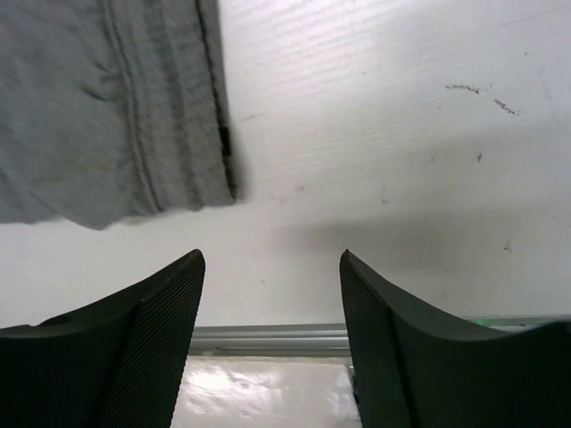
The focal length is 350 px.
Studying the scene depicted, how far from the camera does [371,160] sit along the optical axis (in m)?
0.196

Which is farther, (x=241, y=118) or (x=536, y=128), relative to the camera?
(x=241, y=118)

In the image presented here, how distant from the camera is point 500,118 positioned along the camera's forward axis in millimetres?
168

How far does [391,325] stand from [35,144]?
0.282 meters

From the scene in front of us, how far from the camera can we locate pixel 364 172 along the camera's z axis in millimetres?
200

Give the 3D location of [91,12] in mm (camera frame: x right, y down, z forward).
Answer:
(-111, -118, 196)

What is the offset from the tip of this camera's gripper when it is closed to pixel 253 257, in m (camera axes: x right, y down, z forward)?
(-0.017, 0.011, 0.101)

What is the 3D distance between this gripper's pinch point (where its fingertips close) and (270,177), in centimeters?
8.2

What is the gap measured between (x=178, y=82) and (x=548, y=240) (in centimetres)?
22.2

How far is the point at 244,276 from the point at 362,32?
177 mm

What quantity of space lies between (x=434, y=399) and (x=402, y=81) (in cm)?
15.5

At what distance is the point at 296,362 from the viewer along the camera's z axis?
0.278 metres

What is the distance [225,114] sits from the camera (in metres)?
0.210

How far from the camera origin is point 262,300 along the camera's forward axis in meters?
0.267

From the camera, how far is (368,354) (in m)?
0.102

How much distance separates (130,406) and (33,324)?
398 mm

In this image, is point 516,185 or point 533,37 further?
point 516,185

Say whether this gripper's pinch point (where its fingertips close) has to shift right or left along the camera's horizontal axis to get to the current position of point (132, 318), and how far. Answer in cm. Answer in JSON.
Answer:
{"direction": "left", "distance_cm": 3.0}

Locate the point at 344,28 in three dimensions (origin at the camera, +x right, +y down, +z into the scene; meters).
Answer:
(0.029, -0.094, 0.171)

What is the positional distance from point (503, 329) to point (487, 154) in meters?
0.114

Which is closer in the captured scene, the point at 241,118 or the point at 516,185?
the point at 516,185

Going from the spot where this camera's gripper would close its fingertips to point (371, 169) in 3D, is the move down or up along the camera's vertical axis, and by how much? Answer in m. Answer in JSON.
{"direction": "up", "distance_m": 0.045}

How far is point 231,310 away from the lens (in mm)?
282

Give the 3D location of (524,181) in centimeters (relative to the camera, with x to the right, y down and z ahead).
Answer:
(12.2, -1.9, 17.7)

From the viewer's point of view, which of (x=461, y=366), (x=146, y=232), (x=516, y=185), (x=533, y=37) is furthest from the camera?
(x=146, y=232)

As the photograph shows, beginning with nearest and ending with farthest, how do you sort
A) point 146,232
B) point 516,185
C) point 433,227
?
point 516,185 < point 433,227 < point 146,232

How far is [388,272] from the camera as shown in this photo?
8.80 inches
